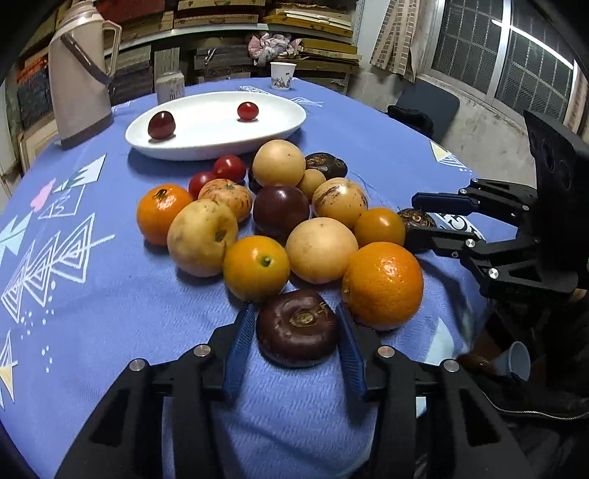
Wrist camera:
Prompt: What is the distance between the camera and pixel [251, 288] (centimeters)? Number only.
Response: 11.0

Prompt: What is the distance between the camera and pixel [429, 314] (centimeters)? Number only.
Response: 13.1

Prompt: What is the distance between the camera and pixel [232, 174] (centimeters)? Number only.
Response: 18.1

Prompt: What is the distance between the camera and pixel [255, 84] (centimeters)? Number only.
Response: 55.1

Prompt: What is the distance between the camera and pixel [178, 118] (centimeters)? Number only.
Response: 29.4

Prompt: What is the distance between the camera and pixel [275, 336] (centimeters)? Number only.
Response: 9.9

